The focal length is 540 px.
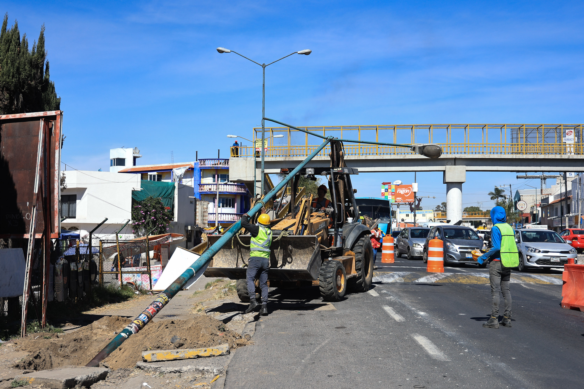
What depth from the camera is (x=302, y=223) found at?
1083 centimetres

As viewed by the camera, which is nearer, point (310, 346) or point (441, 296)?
point (310, 346)

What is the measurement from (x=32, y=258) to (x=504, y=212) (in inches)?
296

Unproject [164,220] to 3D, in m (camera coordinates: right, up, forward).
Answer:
(-9.48, -1.97, 40.22)

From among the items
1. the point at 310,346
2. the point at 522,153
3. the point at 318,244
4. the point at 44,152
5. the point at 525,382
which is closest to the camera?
the point at 525,382

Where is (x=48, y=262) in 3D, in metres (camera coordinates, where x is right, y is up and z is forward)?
(-3.77, -1.06, 8.37)

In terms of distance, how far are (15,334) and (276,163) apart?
28.5 meters

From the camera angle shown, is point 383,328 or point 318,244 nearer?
point 383,328

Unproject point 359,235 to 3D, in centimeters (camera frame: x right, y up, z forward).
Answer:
(161, -97, 1288)

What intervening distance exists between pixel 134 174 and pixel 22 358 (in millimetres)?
36132

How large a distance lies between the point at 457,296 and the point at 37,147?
885 cm

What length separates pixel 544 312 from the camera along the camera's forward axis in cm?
973

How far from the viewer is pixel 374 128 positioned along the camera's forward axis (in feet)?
113

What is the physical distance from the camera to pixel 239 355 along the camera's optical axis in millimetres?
6602

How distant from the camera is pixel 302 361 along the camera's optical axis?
625cm

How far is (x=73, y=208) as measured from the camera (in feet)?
129

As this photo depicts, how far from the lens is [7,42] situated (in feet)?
45.5

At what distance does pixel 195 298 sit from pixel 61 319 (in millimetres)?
4276

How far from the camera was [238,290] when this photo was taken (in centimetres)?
1058

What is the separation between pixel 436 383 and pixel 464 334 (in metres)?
2.52

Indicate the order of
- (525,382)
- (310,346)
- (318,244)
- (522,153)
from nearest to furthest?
1. (525,382)
2. (310,346)
3. (318,244)
4. (522,153)

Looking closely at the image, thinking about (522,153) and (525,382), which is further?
(522,153)

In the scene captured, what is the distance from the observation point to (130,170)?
234ft
